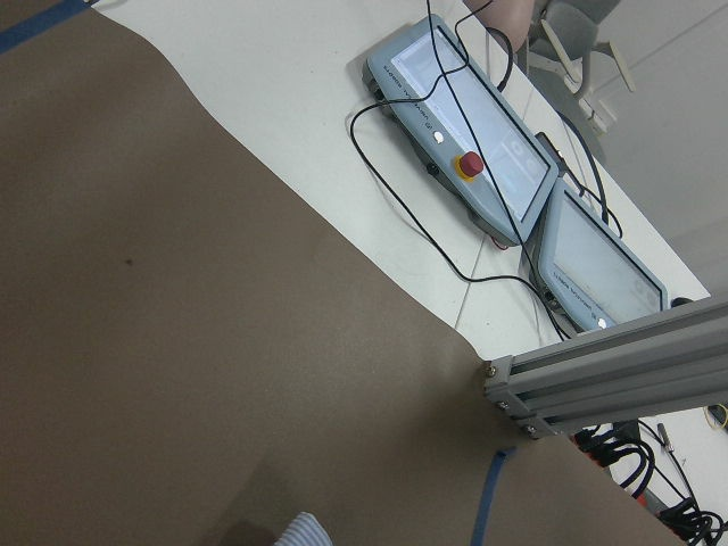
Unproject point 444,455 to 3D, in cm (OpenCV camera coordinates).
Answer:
(5.4, 12.2, 35.9)

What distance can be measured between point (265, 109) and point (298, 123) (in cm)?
3.7

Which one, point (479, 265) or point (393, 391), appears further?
point (479, 265)

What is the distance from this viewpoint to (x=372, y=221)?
55.8 cm

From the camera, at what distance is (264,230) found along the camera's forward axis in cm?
33.4

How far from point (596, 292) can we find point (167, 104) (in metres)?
0.626

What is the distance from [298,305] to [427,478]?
14.0cm

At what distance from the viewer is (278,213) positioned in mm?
345

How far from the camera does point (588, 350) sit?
1.149 ft

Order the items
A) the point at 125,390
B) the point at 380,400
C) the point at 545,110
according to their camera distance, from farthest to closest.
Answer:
1. the point at 545,110
2. the point at 380,400
3. the point at 125,390

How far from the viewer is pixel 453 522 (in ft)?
1.125

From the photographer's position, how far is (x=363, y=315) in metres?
0.359

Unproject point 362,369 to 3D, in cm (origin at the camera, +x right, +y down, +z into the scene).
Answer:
(-0.1, 6.0, 34.2)

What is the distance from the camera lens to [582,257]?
75.8 centimetres

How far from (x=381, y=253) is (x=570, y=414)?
0.245m

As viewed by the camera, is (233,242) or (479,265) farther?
(479,265)

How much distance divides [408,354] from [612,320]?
0.488 m

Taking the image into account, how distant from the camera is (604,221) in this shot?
89.9cm

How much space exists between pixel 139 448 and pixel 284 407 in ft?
0.263

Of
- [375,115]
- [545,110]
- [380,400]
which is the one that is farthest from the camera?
[545,110]

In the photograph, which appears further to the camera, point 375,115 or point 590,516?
point 375,115

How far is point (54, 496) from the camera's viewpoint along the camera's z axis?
21.9 centimetres

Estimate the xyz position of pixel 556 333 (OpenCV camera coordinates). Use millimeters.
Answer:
(253, 76, 698)
